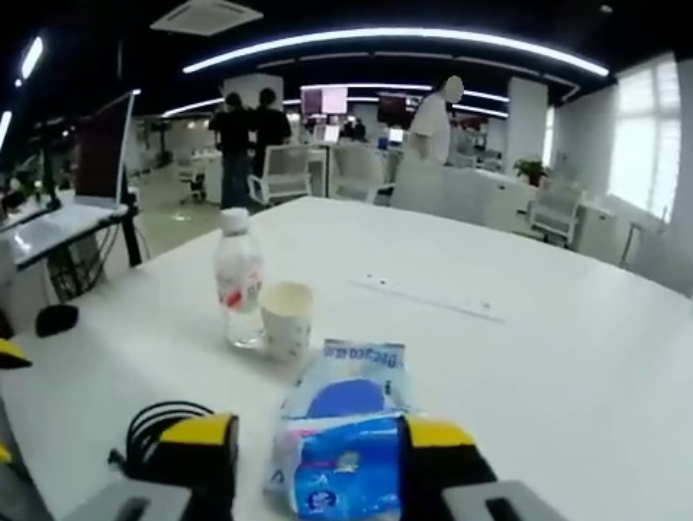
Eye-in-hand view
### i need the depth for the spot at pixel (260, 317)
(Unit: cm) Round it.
37

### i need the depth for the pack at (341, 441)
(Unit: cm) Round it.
20

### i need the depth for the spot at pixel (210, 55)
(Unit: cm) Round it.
373

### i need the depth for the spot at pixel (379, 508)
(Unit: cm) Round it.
17

